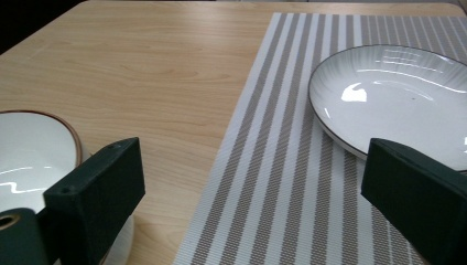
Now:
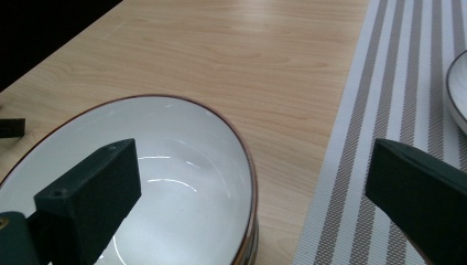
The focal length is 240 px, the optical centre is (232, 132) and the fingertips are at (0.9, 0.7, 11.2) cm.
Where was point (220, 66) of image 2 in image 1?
[136, 83]
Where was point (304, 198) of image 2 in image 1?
[195, 194]
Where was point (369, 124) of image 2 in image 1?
[257, 125]
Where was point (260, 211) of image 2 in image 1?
[154, 211]
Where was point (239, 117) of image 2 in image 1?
[146, 128]
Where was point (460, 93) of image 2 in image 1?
[324, 93]
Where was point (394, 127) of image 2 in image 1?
[276, 127]
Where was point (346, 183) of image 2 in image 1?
[231, 178]
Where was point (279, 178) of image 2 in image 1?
[175, 179]
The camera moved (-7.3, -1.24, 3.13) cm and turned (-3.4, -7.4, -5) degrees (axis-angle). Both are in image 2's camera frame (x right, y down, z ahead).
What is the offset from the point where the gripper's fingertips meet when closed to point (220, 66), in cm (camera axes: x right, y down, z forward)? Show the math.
In image 1: (136, 83)
Lens distortion: small
Without the rotation = (136, 83) rotated by (3.4, 7.4, 5) degrees = (174, 64)
Shift in x = 174 - 220 = -46 px
Pixels from centre = 174 - 232 = -58 px
Depth = (focal length * move right - pixels from centre * move ahead) / shift = (240 * (-7.3) - (-58) * 3.13) / (-46) = (-1752 - (-181.54)) / (-46) = -1570.46 / (-46) = 34.1 cm
Right of the camera = (x - centre x) * depth / focal length = (220 - 232) * 34.1 / 240 = -1.7 cm
Down from the camera = (y - centre y) * depth / focal length = (66 - 132) * 34.1 / 240 = -9.4 cm
Offset = (right, down, depth) - fingertips = (-1.7, -9.4, 34.1) - (0.9, 0.7, 11.2) = (-2.6, -10.1, 22.9) cm
Between the fingers? no
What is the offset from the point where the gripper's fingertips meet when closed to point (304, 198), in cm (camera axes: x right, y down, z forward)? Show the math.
In image 1: (195, 194)
Lens distortion: small
Without the rotation = (195, 194) rotated by (3.4, 7.4, 5) degrees = (222, 176)
Shift in x = 222 - 304 = -82 px
Pixels from centre = 222 - 232 = -10 px
Depth = (focal length * move right - pixels from centre * move ahead) / shift = (240 * (-7.3) - (-10) * 3.13) / (-82) = (-1752 - (-31.3)) / (-82) = -1720.7 / (-82) = 21.0 cm
Right of the camera = (x - centre x) * depth / focal length = (304 - 232) * 21.0 / 240 = 6.3 cm
Down from the camera = (y - centre y) * depth / focal length = (198 - 132) * 21.0 / 240 = 5.8 cm
Offset = (right, down, depth) - fingertips = (6.3, 5.8, 21.0) - (0.9, 0.7, 11.2) = (5.4, 5.1, 9.8) cm
Between the fingers? no
